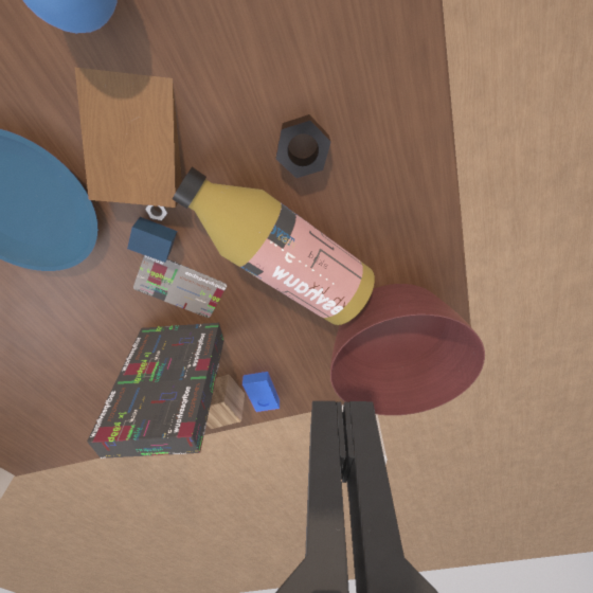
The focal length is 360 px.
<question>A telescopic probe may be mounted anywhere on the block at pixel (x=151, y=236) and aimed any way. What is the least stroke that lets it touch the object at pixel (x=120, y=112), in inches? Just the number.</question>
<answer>1</answer>
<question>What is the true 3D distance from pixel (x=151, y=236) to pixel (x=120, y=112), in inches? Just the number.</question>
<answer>4</answer>
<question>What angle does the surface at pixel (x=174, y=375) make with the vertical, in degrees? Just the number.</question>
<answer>0</answer>
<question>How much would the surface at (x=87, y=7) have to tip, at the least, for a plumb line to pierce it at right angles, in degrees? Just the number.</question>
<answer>53</answer>
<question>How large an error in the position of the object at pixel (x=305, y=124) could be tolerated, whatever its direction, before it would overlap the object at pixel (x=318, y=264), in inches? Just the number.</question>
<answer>1</answer>
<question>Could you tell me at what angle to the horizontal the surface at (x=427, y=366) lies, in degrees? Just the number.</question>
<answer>74</answer>
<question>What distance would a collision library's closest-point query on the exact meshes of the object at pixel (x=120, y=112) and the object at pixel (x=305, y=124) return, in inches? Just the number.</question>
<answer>3</answer>
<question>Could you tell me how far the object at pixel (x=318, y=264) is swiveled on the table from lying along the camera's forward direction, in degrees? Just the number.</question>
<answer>51</answer>
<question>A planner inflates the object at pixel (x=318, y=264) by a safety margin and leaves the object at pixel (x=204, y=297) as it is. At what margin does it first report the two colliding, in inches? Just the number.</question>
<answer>2</answer>
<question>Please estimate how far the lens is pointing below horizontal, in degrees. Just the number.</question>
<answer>52</answer>
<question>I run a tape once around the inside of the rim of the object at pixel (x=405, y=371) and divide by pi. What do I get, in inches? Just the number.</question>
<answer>6</answer>
